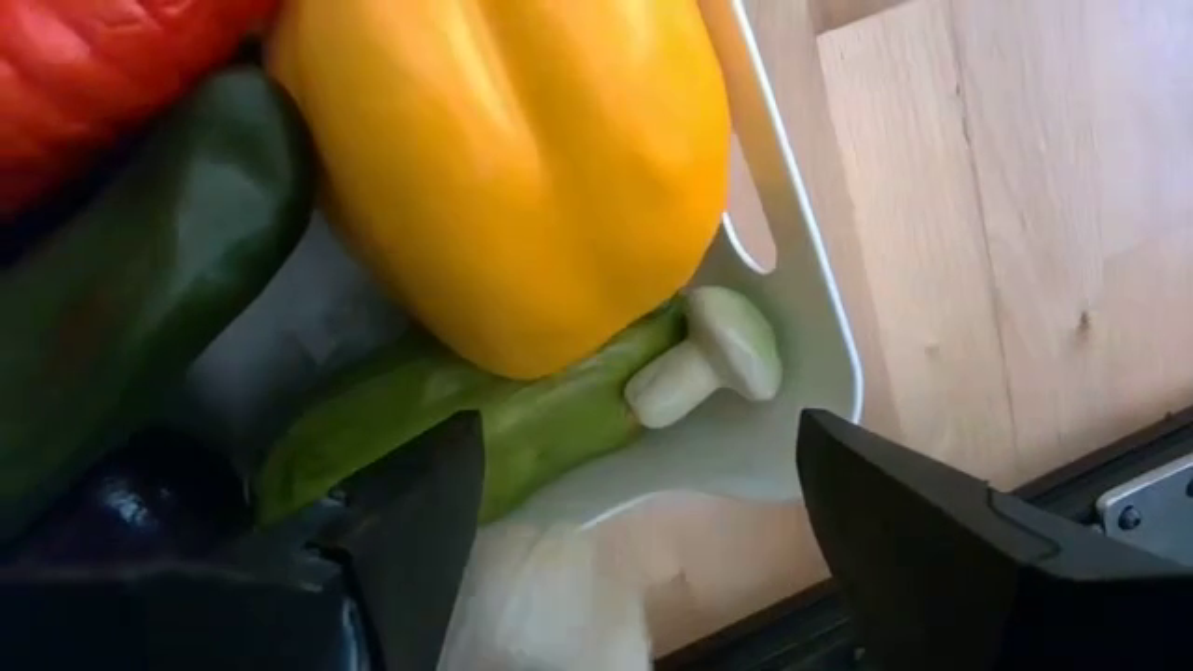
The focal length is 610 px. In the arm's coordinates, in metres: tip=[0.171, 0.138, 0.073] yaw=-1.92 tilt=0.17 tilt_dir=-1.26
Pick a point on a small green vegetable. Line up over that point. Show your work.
Small green vegetable: at (556, 418)
Where the gripper would land: (625, 386)
Offset right in the image ~ -0.015 m
Offset up in the image ~ -0.008 m
Image right, in the arm's axes = (cos(yaw), sin(yaw)) = (cos(-1.92), sin(-1.92)) = (-0.342, -0.940)
Image up, in the arm's axes = (-sin(yaw), cos(yaw)) = (0.940, -0.342)
Move = offset right * image right + offset up * image up = -0.015 * (-0.342, -0.940) + (-0.008) * (0.940, -0.342) = (-0.002, 0.017) m
New position = tip + move = (0.171, 0.138) + (-0.002, 0.017) = (0.169, 0.155) m
Distance to move = sqrt((-0.002)**2 + 0.017**2) = 0.017 m
Lined up before moving (within 0.02 m)? 0.017 < 0.02, so yes
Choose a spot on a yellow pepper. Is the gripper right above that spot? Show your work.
Yellow pepper: at (519, 118)
Where the gripper would land: (625, 386)
Offset right in the image ~ -0.023 m
Offset up in the image ~ 0.053 m
Image right, in the arm's axes = (cos(yaw), sin(yaw)) = (cos(-1.92), sin(-1.92)) = (-0.342, -0.940)
Image up, in the arm's axes = (-sin(yaw), cos(yaw)) = (0.940, -0.342)
Move = offset right * image right + offset up * image up = -0.023 * (-0.342, -0.940) + 0.053 * (0.940, -0.342) = (0.058, 0.003) m
New position = tip + move = (0.171, 0.138) + (0.058, 0.003) = (0.229, 0.141) m
Distance to move = sqrt(0.058**2 + 0.003**2) = 0.058 m
Lined up (within 0.02 m)? 0.058 >= 0.02, so no
